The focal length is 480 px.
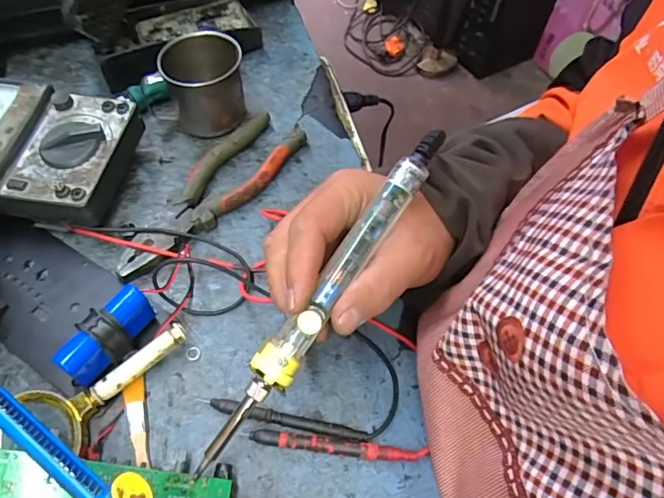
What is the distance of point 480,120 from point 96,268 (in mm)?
1558

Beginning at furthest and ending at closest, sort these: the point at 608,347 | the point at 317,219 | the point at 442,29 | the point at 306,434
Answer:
the point at 442,29, the point at 306,434, the point at 317,219, the point at 608,347

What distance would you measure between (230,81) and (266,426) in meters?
0.277

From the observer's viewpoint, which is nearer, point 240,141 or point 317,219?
point 317,219

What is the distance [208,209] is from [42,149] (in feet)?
0.443

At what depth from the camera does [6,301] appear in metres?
0.328

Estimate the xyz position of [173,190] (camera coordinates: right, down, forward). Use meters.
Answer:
(-0.136, -0.049, 0.401)

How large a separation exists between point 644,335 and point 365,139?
3.095ft

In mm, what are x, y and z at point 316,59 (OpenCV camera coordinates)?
(-19, -188, 504)

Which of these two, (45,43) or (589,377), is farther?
(45,43)

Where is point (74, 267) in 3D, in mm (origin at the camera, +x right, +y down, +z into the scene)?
(-198, 14, 349)

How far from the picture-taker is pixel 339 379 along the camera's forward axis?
318mm

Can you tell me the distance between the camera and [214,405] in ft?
0.975

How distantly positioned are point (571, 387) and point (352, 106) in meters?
0.439

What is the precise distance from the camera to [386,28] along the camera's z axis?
1910mm

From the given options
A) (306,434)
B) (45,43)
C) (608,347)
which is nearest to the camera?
(608,347)

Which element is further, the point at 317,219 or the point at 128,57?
the point at 128,57

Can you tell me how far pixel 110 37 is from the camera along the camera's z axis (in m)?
0.447

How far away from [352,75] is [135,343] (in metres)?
1.549

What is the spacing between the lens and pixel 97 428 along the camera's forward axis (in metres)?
0.285

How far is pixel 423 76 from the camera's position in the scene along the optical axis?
1.782 metres

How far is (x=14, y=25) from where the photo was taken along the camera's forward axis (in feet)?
1.563

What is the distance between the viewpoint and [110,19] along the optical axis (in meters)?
0.437
